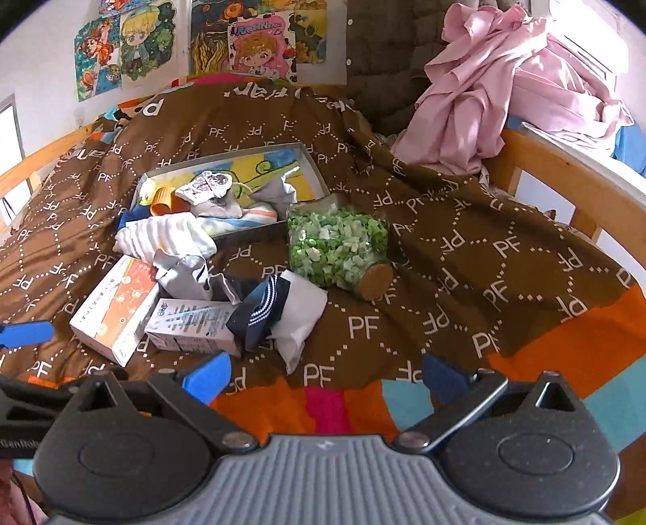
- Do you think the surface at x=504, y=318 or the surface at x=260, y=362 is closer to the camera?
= surface at x=504, y=318
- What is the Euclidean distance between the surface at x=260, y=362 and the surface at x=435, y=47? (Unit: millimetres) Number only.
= 682
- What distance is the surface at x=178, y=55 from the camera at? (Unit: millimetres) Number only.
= 794
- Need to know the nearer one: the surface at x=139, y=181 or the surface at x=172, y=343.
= surface at x=172, y=343
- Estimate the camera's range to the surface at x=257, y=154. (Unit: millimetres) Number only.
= 588
